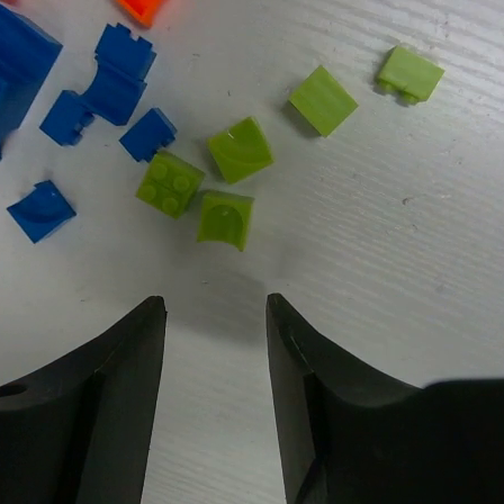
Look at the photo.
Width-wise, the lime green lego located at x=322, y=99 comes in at 1.6 cm.
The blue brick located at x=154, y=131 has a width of 1.1 cm.
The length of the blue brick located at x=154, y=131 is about 1.7 cm.
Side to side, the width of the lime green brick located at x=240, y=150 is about 1.7 cm.
